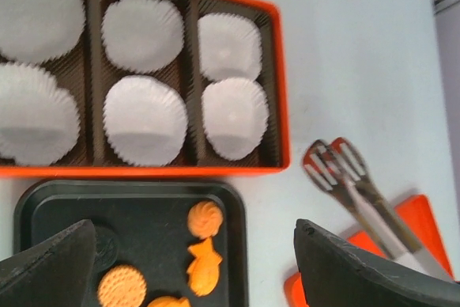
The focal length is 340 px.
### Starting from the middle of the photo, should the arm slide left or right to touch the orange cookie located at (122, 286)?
Left.

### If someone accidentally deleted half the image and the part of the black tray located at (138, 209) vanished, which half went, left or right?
Left.

